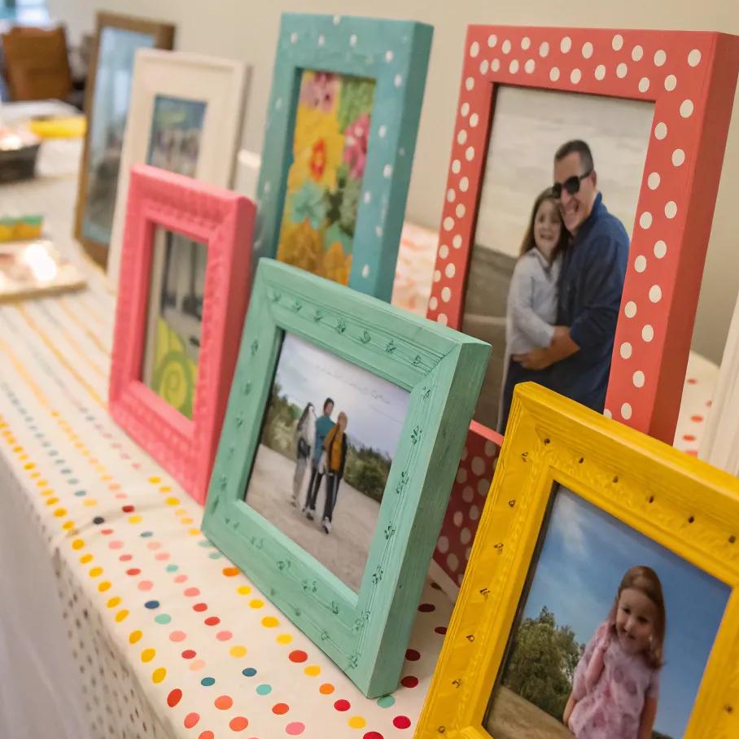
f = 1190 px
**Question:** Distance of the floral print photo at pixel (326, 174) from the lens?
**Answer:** The camera sees the floral print photo at pixel (326, 174) at a depth of 89.7 centimetres.

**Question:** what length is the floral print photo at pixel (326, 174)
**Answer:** In real life, the floral print photo at pixel (326, 174) is about 15.2 centimetres long.

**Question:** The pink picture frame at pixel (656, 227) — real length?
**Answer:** The actual length of the pink picture frame at pixel (656, 227) is close to 32.1 centimetres.

